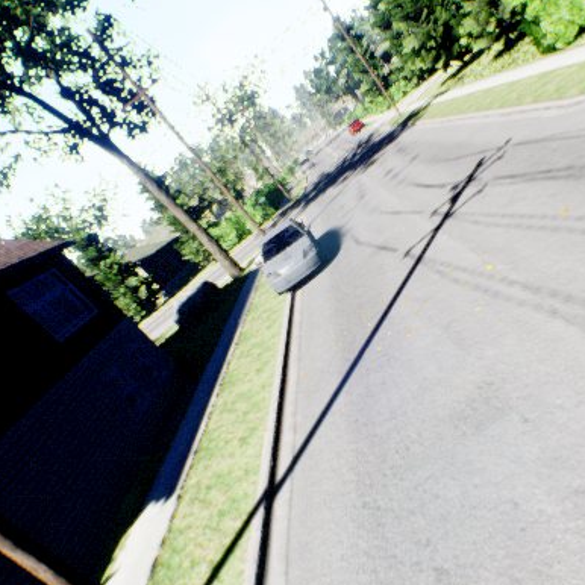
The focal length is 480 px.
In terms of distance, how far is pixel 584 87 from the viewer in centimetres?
1105

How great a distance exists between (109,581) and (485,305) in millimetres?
7103

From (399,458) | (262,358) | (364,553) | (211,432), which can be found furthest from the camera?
(262,358)

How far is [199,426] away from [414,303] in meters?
5.61

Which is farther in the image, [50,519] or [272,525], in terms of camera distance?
[50,519]

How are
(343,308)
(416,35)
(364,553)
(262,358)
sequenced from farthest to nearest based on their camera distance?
(416,35)
(262,358)
(343,308)
(364,553)

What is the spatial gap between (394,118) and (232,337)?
3184 cm

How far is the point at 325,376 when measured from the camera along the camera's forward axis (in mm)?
8550

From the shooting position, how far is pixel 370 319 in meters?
9.17

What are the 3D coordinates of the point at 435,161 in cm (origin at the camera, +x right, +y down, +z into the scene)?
(506, -457, 1648)

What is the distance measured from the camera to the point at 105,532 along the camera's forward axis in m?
12.6

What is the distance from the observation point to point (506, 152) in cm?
1159

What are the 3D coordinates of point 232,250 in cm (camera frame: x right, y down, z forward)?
(-510, -373, 4496)

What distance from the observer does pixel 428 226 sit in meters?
11.2

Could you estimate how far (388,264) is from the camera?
11.0 metres

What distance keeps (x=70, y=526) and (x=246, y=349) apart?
570 centimetres

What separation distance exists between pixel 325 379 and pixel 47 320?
49.9ft

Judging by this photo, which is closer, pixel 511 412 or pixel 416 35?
pixel 511 412

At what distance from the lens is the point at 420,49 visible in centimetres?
3525

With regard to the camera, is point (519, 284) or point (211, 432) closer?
point (519, 284)

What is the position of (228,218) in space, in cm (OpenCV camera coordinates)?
(-561, -673, 4593)

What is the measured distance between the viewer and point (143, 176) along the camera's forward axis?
26571 millimetres

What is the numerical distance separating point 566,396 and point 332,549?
110 inches
